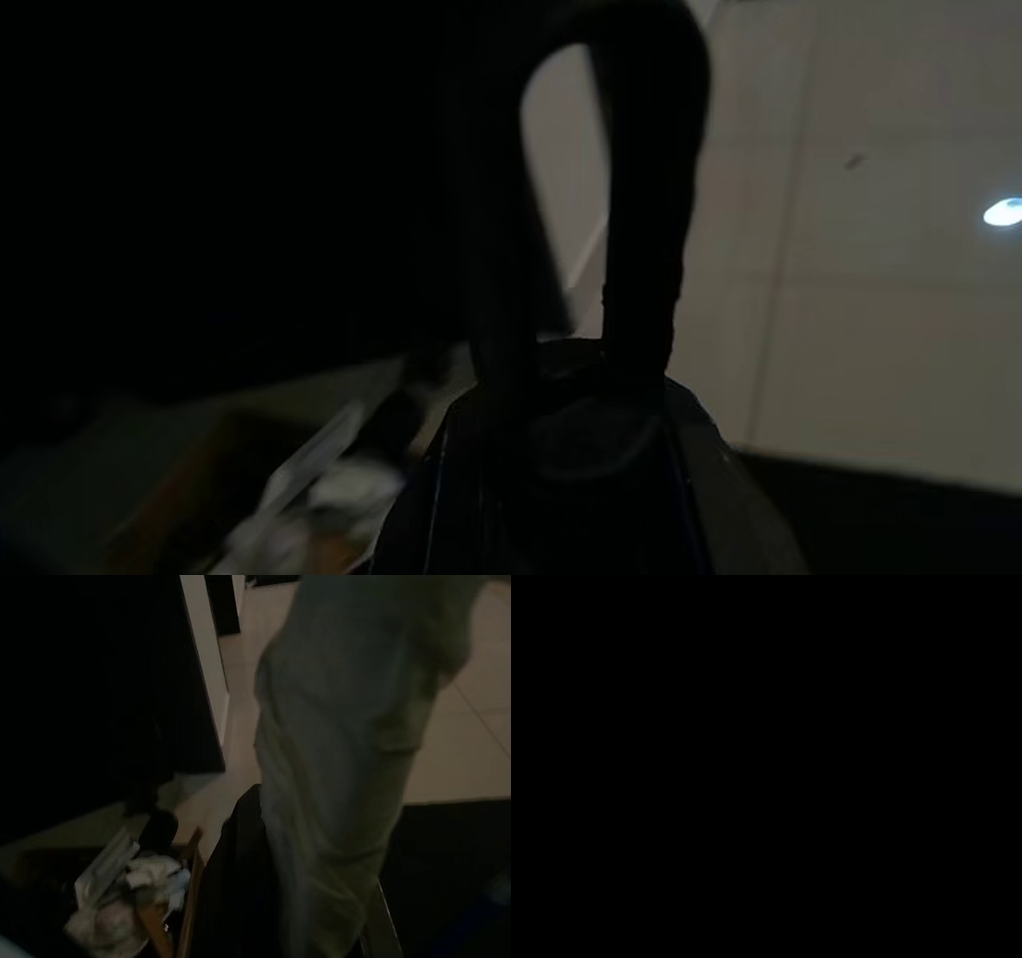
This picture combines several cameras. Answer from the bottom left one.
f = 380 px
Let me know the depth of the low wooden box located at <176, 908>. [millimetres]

It's about 746 millimetres away.

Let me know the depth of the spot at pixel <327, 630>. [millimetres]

Roughly 48 millimetres.

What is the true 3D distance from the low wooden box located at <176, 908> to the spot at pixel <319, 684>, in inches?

Roughly 30.3 inches in a straight line.

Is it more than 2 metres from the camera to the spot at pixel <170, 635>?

no

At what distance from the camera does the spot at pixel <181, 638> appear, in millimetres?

Estimated at 898 millimetres.

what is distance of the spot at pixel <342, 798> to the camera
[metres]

Its depth is about 0.056 metres.

